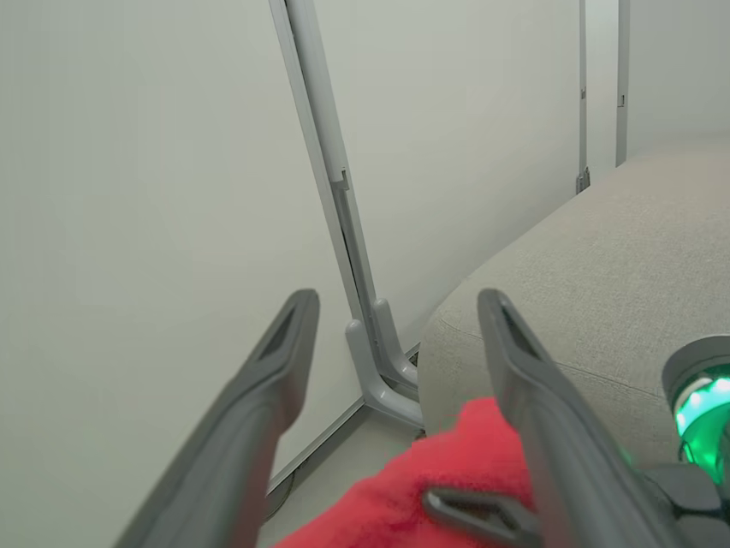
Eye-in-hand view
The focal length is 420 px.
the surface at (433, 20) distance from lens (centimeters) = 79.0
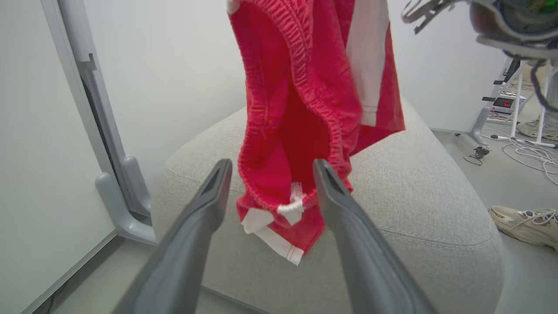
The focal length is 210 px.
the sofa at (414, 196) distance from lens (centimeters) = 28.2
